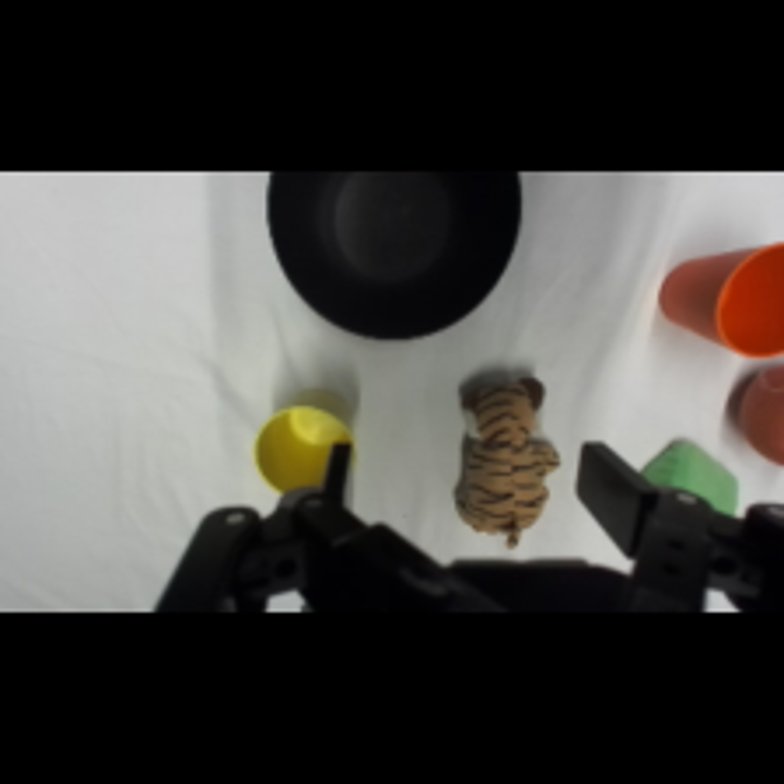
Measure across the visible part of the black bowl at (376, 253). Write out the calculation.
Real size ≈ 17.0 cm
Opposite edges: (278, 255), (509, 255)
Apparent size = 509 − 278 = 231 px
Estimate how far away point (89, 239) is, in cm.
35.7
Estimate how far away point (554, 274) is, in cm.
36.9
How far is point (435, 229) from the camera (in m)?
0.35
